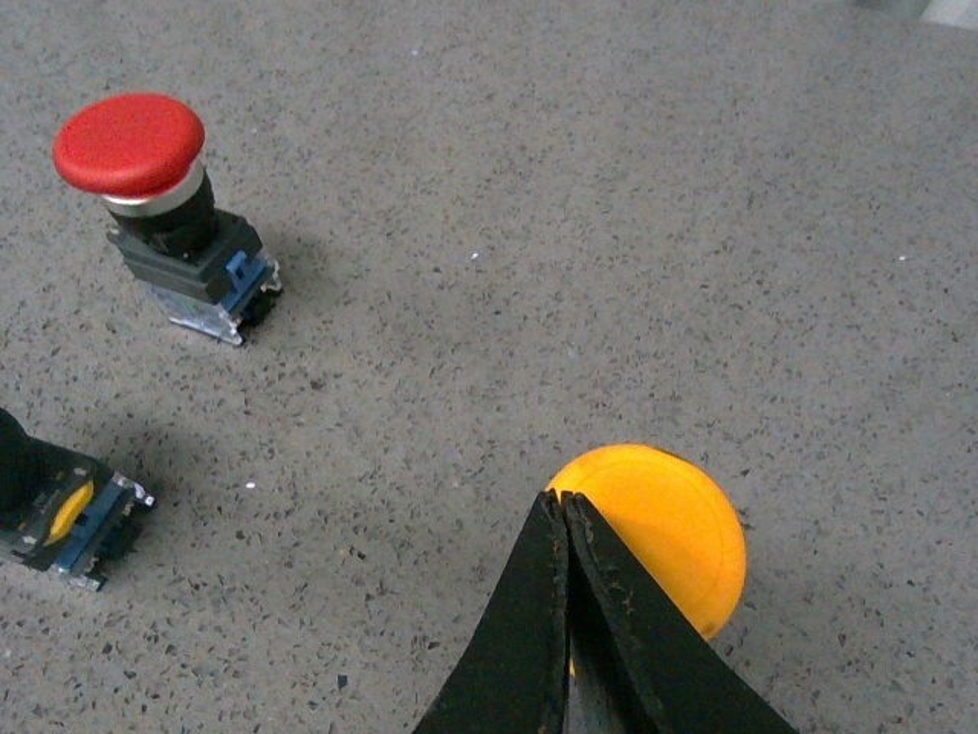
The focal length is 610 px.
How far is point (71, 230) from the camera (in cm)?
25.1
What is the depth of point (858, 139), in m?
0.29
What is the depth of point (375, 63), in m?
0.32
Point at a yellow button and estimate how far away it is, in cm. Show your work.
Position in the image: (673, 528)
Edges: (593, 450), (742, 591)
Apparent size = √((742 − 593)² + (591 − 450)²) = 205 px
True size ≈ 3.5 cm
Depth = focal length × true size ÷ apparent size = 610 × 3.5 ÷ 205 = 10.4 cm
